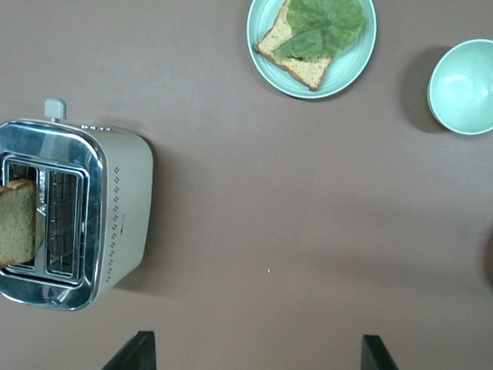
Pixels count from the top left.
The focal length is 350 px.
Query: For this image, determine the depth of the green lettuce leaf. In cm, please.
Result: 53.1
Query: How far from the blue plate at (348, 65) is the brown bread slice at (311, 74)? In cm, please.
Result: 6.3
